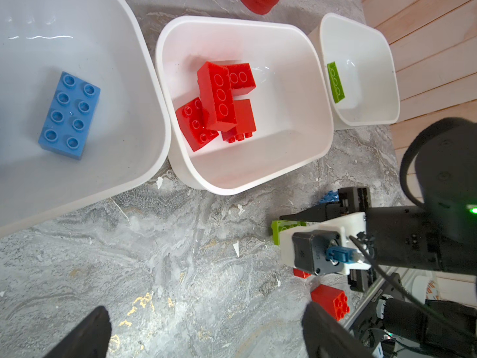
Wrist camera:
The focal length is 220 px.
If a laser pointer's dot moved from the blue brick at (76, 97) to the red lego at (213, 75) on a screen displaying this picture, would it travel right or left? right
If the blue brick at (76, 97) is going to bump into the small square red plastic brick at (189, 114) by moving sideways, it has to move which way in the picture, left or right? right
